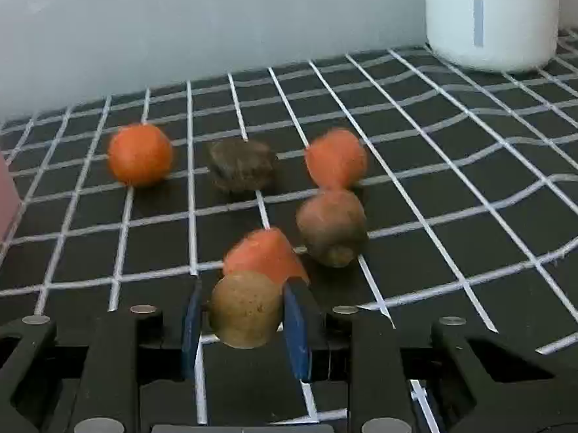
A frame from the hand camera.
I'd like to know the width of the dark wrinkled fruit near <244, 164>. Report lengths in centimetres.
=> Probably around 3.9 cm.
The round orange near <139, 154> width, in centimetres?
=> Close to 4.1 cm.
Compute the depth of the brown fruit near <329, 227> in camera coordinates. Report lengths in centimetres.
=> Somewhere near 20.5 cm.
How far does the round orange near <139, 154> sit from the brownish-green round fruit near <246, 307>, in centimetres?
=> They're about 17.9 cm apart.
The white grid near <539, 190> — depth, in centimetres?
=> The camera is 23.2 cm from the white grid near <539, 190>.
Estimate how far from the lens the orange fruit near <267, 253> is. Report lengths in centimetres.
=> It's roughly 20.1 cm from the lens.
